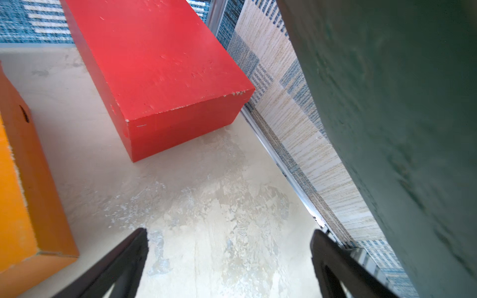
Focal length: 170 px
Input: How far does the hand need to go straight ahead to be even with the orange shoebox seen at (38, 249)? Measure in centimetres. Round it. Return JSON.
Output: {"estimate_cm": 2}
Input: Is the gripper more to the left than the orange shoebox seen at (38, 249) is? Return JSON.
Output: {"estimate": false}
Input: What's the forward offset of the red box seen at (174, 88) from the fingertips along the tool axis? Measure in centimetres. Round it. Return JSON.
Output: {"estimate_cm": 21}
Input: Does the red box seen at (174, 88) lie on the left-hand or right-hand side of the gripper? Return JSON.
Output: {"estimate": "left"}
